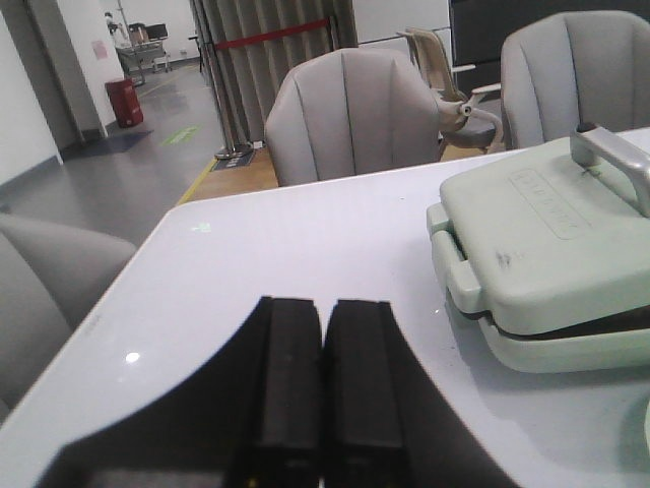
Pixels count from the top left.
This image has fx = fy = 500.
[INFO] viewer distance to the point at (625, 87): 4.2 feet
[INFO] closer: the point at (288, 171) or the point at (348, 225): the point at (348, 225)
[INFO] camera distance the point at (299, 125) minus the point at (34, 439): 3.3 feet
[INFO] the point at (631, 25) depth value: 4.2 feet
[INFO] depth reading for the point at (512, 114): 4.1 feet
